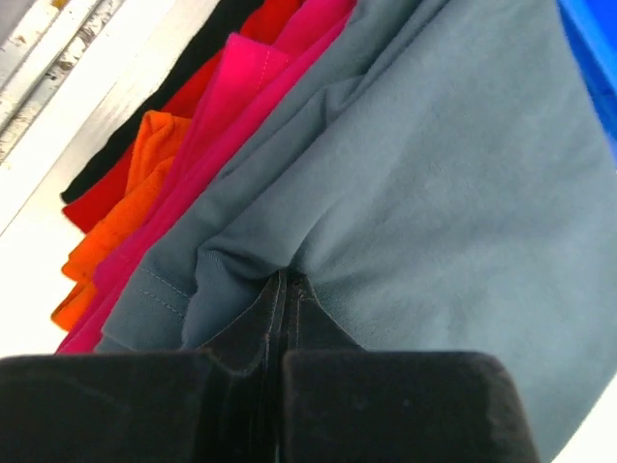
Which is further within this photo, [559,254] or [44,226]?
[44,226]

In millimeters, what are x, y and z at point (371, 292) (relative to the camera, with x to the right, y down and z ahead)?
(23, 23, 145)

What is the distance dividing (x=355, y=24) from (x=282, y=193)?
0.062 metres

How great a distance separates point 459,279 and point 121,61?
21.5 centimetres

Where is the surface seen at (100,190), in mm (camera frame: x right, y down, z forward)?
(-87, -17, 158)

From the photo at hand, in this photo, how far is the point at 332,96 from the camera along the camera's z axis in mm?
129

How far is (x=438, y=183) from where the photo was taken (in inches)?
5.85

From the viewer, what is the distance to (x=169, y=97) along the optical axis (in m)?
0.176

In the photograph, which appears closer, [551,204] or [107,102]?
[551,204]

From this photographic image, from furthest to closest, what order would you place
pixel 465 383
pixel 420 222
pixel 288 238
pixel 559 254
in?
pixel 559 254
pixel 420 222
pixel 288 238
pixel 465 383

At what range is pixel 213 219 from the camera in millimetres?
127

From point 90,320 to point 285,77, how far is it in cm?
11.0

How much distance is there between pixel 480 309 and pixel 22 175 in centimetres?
25.0

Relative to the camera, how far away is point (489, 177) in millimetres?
155

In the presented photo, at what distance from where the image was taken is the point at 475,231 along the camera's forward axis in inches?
6.18

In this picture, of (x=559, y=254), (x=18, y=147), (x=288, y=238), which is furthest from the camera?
(x=18, y=147)

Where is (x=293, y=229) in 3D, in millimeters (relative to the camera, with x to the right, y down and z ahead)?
(-6, -1, 126)

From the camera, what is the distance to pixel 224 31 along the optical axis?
178 mm

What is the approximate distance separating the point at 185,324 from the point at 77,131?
161 mm

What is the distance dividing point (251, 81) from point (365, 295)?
9.0 cm

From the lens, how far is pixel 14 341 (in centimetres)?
22.3

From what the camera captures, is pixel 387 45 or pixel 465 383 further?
pixel 387 45

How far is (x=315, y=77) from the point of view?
0.426 feet
